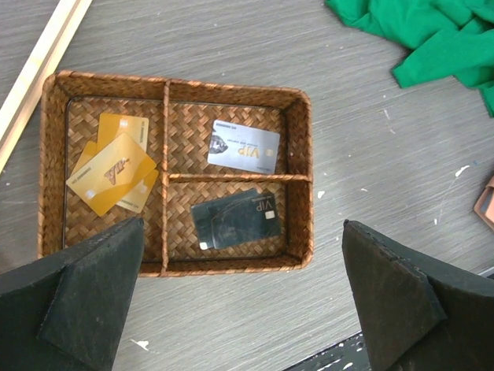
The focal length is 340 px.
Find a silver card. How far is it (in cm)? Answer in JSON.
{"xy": [245, 147], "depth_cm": 42.2}
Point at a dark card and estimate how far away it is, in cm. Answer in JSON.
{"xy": [235, 218], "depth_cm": 41.4}
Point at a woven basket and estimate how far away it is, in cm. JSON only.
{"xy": [229, 87], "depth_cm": 34.6}
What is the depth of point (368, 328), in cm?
11.7
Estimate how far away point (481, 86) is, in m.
0.512
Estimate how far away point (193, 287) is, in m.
0.402
